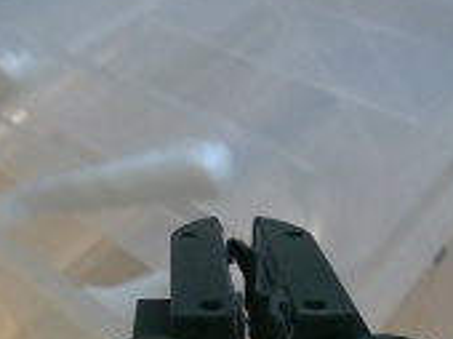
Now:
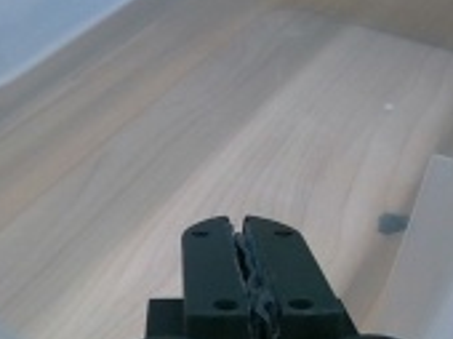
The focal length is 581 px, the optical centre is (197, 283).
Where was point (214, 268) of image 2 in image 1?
on the gripper
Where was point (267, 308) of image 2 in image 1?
on the gripper
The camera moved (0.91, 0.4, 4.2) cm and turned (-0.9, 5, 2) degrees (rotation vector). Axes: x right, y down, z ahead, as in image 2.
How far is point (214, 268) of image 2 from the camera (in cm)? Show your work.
In image 1: it moves with the camera, so can't triangulate
Depth by eye ≈ 10.0 cm
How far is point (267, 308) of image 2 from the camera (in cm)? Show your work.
In image 1: it moves with the camera, so can't triangulate
Depth by eye ≈ 9.2 cm
